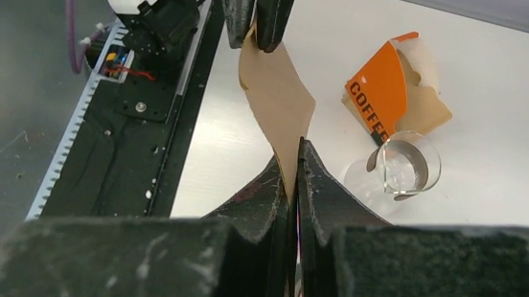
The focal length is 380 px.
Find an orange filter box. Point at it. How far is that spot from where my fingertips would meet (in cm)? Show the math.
Where the fingertips would meet: at (297, 149), depth ≈ 14.9 cm
Orange filter box: at (390, 95), depth ≈ 51.7 cm
Ahead = object depth − fingertip depth = 51.7 − 14.9 = 36.8 cm
Right of the fingertips ≈ 11.9 cm
Down from the fingertips ≈ -2.4 cm
Distance = √(ahead² + right² + down²) = √(36.8² + 11.9² + (-2.4)²) = 38.8 cm
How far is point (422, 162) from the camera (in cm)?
46.6
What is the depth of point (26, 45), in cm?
52.3
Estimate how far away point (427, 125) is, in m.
0.529
